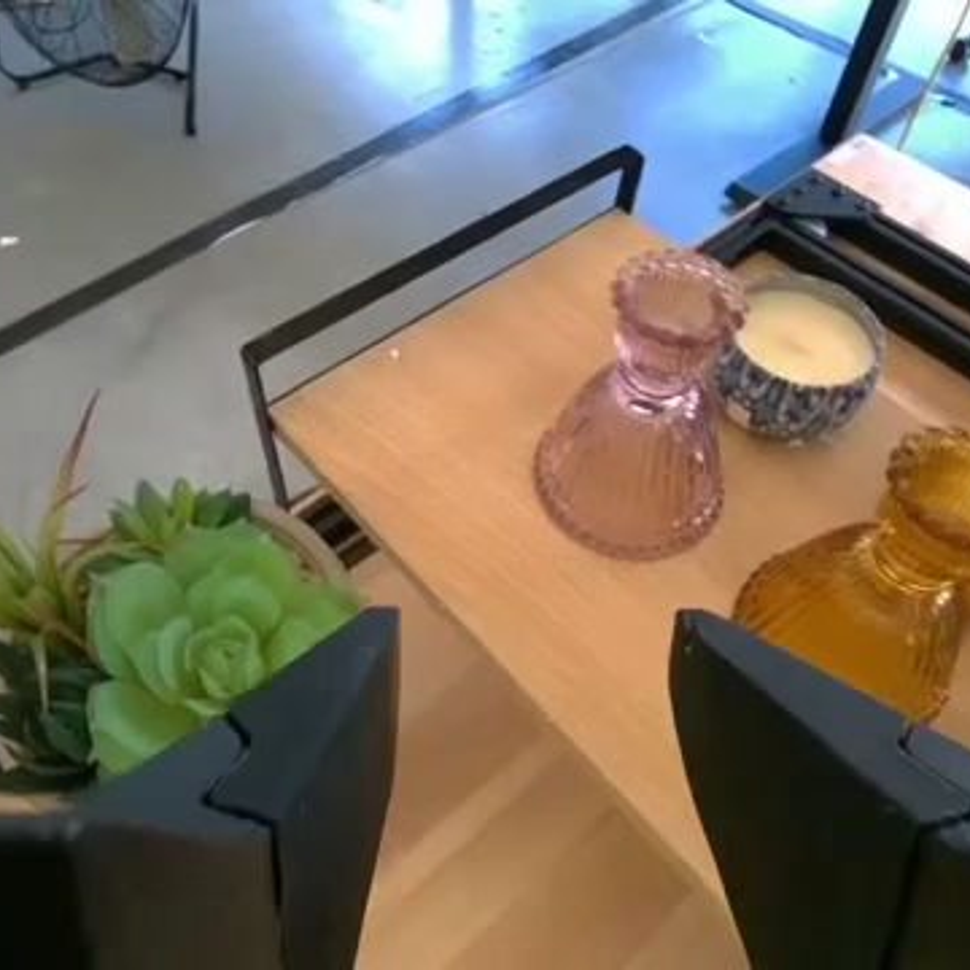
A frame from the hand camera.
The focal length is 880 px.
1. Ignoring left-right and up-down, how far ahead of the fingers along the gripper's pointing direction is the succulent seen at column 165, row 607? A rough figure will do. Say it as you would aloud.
six inches
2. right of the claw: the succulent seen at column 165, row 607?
nope
